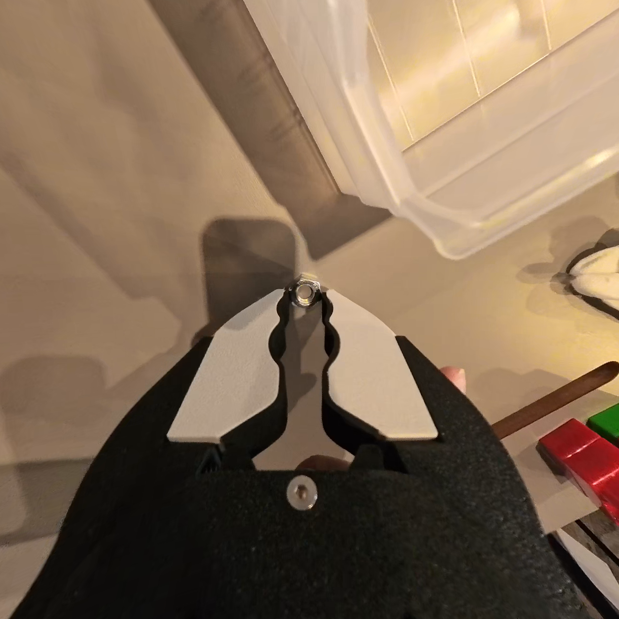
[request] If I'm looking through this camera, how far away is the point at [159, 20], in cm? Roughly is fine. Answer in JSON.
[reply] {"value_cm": 10}
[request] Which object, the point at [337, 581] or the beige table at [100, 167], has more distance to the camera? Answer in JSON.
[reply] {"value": "beige table at [100, 167]"}
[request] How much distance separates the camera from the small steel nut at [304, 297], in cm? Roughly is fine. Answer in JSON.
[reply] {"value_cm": 14}
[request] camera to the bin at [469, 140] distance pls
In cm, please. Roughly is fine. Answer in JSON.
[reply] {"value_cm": 11}
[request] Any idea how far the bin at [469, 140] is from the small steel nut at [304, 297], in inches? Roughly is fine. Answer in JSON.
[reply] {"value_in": 4}
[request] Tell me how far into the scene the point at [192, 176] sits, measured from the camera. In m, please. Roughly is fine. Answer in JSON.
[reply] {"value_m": 0.12}
